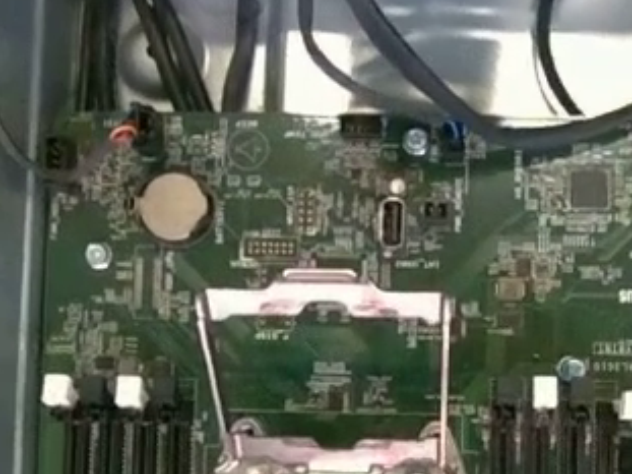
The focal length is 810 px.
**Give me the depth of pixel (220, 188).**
Pixel (220, 188) sits about 250 millimetres away.

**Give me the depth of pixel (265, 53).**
Pixel (265, 53) sits about 271 millimetres away.

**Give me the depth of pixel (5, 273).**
Pixel (5, 273) sits about 236 millimetres away.

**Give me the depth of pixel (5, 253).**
Pixel (5, 253) sits about 236 millimetres away.

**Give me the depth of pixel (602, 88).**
Pixel (602, 88) sits about 251 millimetres away.

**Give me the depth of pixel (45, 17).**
Pixel (45, 17) sits about 260 millimetres away.

